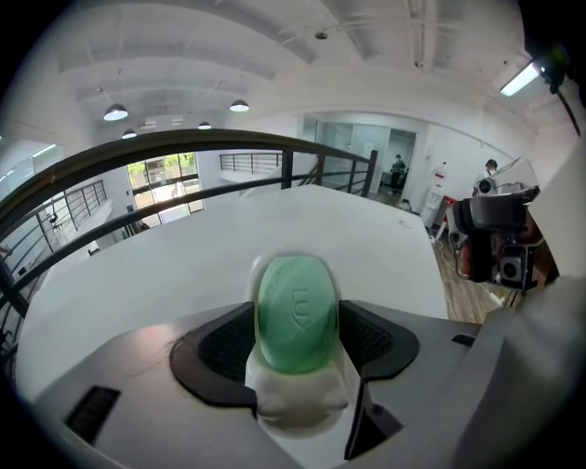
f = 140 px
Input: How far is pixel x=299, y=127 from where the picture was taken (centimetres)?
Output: 414.4 centimetres
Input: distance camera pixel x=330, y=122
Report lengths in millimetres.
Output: 4943 millimetres
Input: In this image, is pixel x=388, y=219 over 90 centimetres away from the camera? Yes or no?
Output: no
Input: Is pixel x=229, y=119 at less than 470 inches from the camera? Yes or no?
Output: yes
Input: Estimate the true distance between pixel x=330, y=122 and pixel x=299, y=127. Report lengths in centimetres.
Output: 192.5 centimetres
